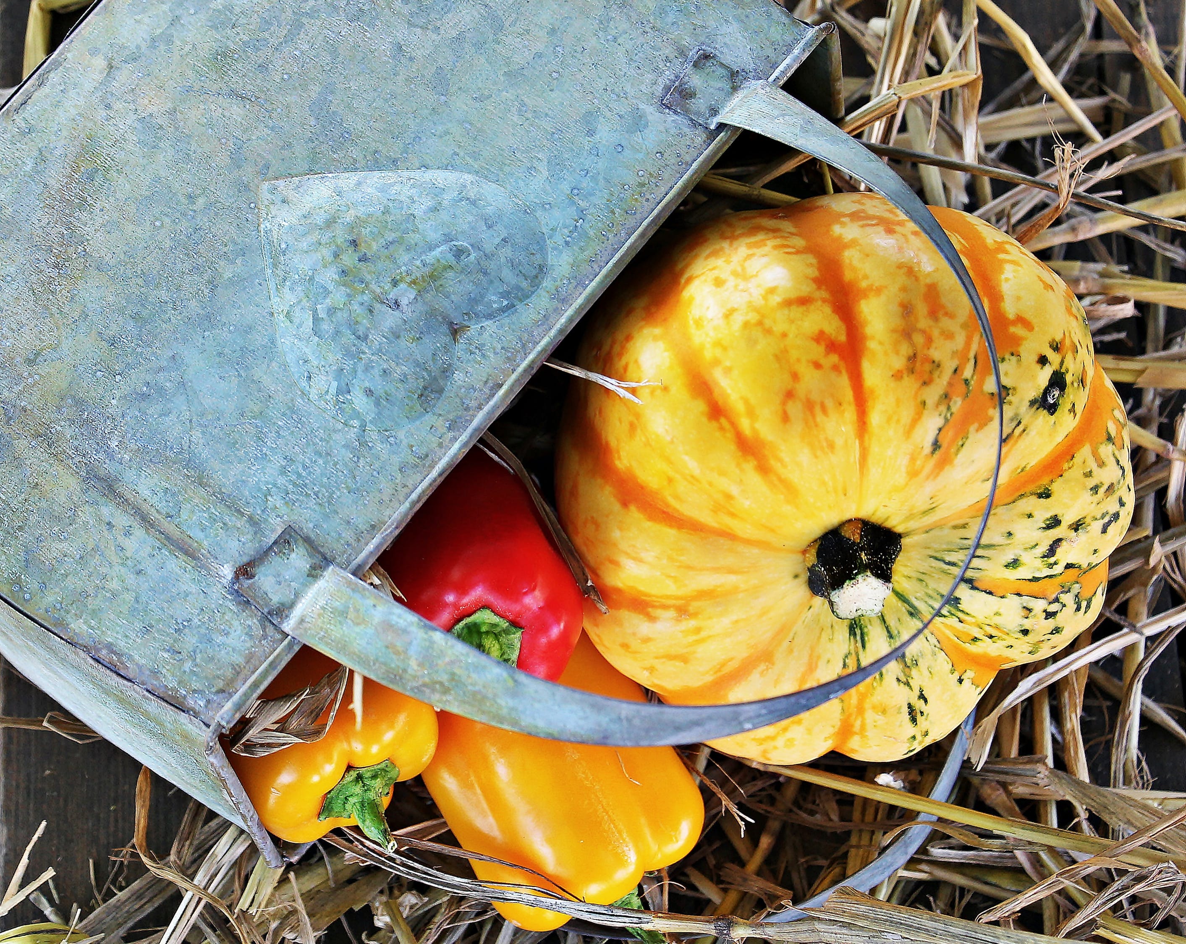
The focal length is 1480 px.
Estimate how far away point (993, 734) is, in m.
0.49
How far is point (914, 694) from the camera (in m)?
0.43
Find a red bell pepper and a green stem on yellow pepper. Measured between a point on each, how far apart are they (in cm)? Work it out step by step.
Red bell pepper: pixel (488, 569), depth ~ 41.9 cm
Green stem on yellow pepper: pixel (363, 798), depth ~ 43.3 cm
Difference in the image plane ~ 7.8 cm
Depth difference = 43.3 - 41.9 = 1.4 cm
Straight-line distance = sqrt(difference in the image plane**2 + depth difference**2) = sqrt(7.8**2 + 1.4**2) = 7.9 cm
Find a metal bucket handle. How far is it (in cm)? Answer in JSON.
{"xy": [534, 699], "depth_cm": 32.7}
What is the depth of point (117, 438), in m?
0.37
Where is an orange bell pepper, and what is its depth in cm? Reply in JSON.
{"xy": [564, 802], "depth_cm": 46.2}
